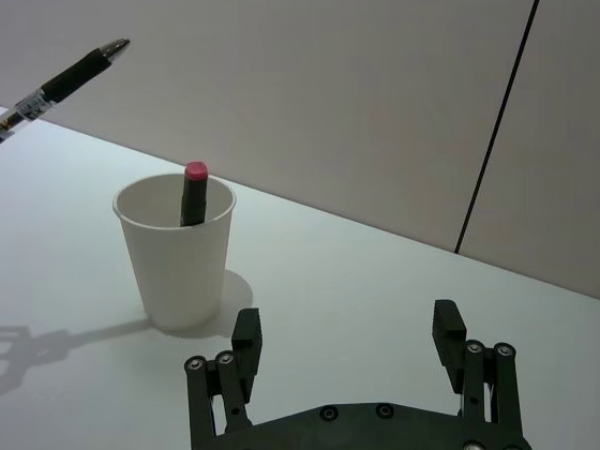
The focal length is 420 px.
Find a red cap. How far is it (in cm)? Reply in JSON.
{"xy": [196, 169], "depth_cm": 27.0}
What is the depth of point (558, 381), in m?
0.36
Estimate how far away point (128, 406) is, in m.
0.29
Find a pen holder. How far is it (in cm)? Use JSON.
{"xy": [174, 251], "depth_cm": 29.8}
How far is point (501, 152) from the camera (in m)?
0.43
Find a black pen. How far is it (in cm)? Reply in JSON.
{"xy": [62, 79], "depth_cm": 24.0}
